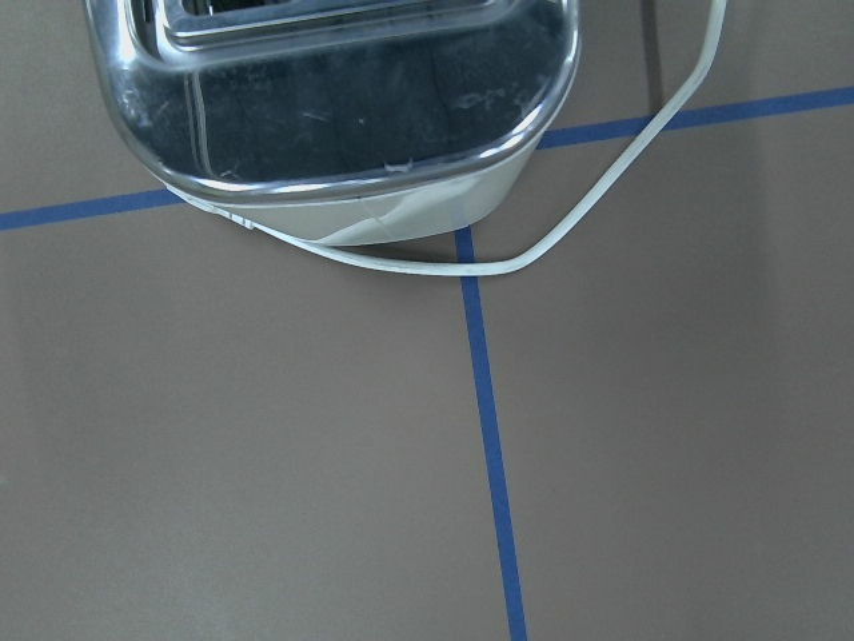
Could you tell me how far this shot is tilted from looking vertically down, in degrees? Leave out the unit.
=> 3
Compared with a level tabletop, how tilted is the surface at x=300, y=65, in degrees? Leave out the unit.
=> 0
